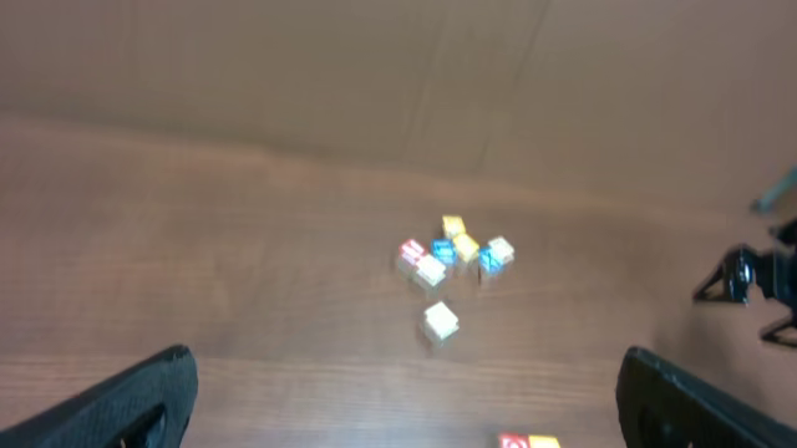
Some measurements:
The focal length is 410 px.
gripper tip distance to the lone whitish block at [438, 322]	37.0 cm
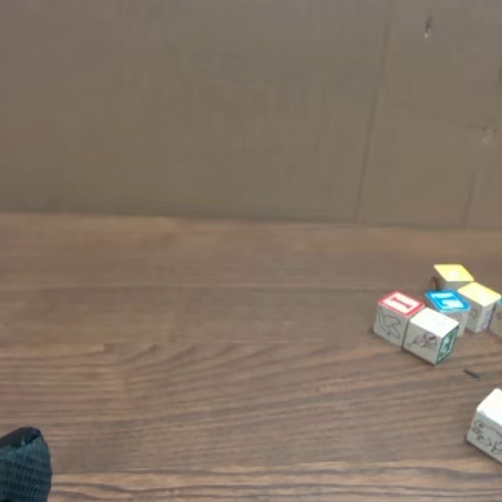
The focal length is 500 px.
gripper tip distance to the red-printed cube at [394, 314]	32.4 cm
